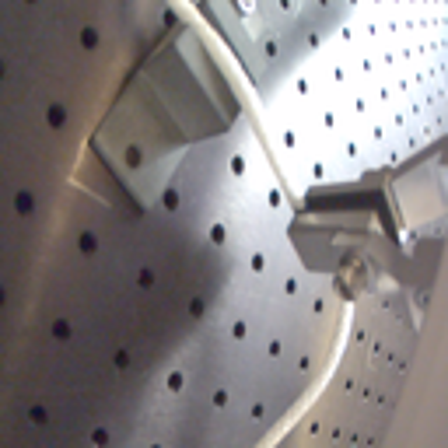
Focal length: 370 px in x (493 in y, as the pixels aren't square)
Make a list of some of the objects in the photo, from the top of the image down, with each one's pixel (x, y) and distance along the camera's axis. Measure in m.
- white cable: [204, 33]; 0.108 m
- metal bracket: [176, 96]; 0.124 m
- perforated metal panel: [194, 320]; 0.146 m

